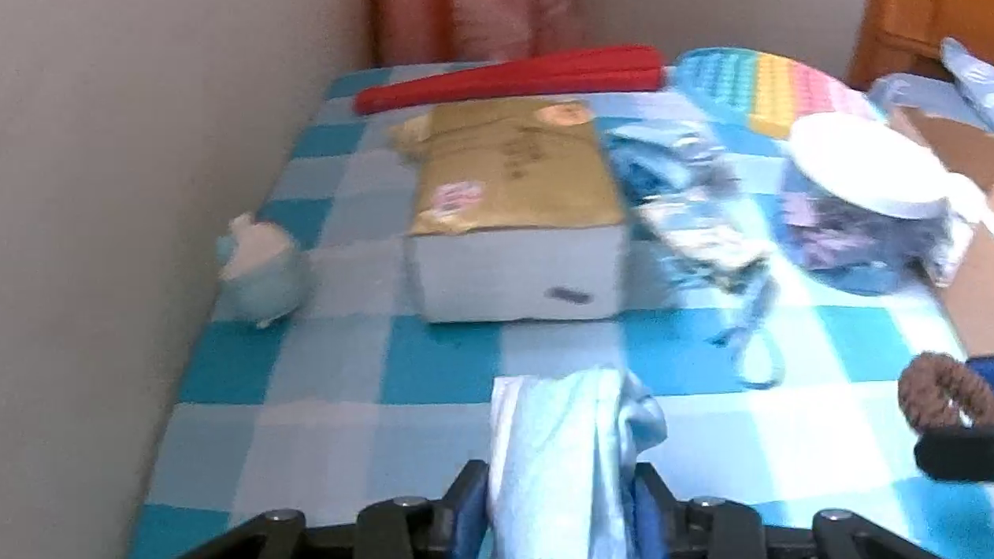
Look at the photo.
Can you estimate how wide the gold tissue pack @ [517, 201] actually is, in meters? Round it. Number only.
0.09
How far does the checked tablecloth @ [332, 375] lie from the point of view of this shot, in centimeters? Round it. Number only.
26
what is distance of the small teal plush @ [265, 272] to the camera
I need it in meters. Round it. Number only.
0.26
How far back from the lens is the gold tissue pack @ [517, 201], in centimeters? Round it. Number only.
25
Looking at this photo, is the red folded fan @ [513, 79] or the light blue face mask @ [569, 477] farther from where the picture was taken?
red folded fan
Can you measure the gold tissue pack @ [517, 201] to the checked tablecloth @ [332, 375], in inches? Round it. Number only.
5
